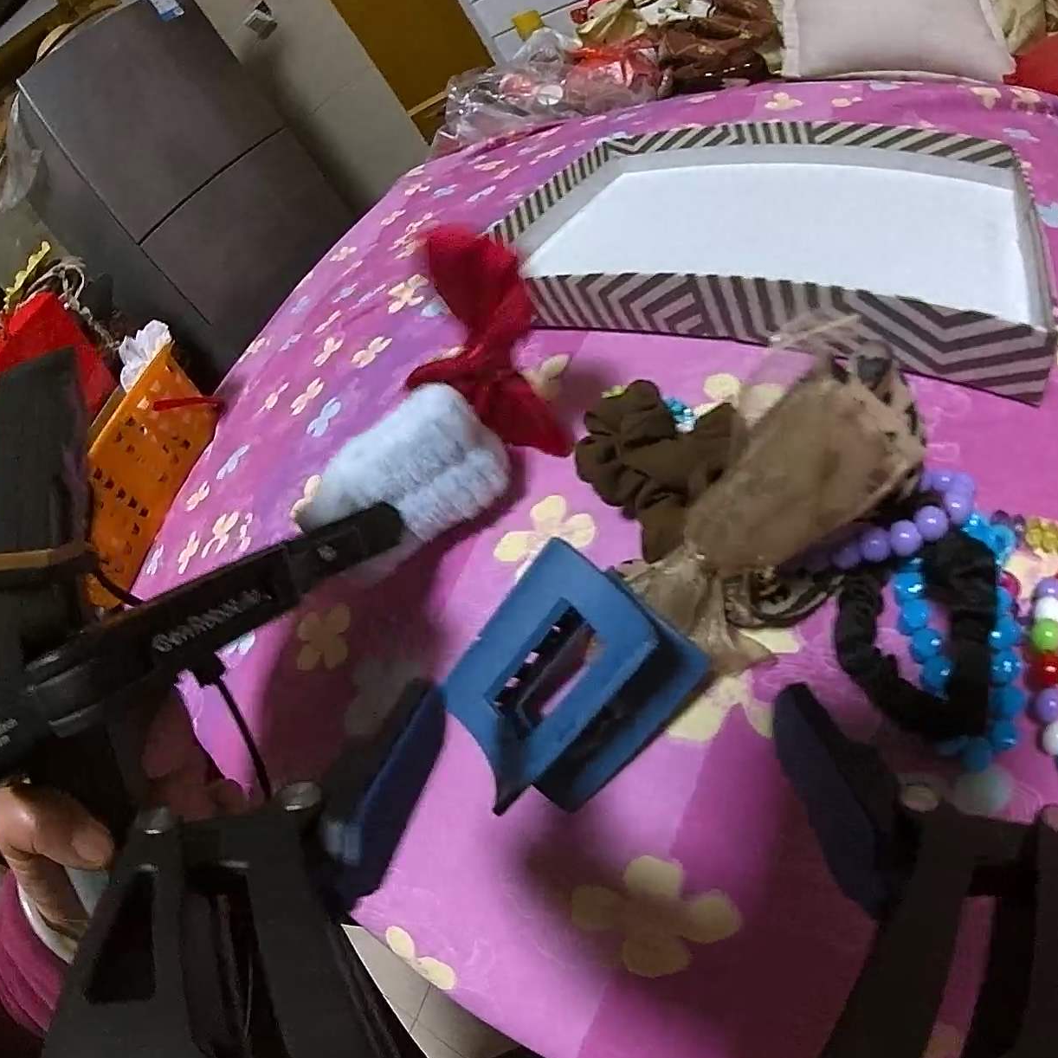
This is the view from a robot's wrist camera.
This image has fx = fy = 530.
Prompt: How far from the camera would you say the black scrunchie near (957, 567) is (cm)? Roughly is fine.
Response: 11 cm.

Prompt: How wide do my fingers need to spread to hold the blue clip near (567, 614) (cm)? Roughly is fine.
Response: 6 cm or so.

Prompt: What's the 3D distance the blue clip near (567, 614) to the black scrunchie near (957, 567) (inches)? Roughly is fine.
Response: Best guess: 4 in.

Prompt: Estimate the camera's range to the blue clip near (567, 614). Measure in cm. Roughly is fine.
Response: Roughly 15 cm.

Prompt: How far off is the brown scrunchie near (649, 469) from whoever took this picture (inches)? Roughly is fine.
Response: Depth: 6 in.

